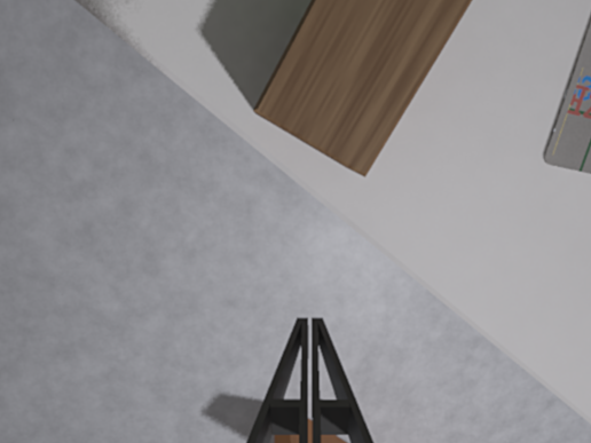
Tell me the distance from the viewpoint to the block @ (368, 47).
9.0 cm.

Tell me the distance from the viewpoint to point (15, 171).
94.6 cm.

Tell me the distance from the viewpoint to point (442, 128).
12.3 cm.

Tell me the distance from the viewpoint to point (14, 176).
94.9 cm.

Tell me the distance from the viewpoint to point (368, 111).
9.4 cm.

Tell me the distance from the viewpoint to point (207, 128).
95.5 cm.

